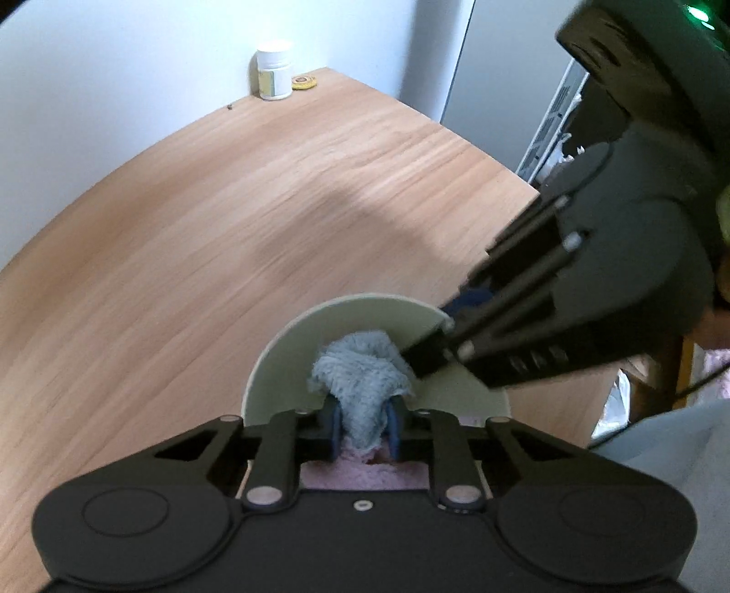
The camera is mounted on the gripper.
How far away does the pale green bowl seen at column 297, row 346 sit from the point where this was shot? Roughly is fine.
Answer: Roughly 150 millimeters.
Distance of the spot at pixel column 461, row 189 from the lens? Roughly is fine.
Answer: Around 302 millimeters.
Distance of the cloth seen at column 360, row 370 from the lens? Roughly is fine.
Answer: Somewhere near 131 millimeters.
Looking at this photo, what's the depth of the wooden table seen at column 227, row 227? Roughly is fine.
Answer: Approximately 250 millimeters.
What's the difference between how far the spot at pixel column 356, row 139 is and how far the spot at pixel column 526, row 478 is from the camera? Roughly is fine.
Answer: About 256 millimeters.
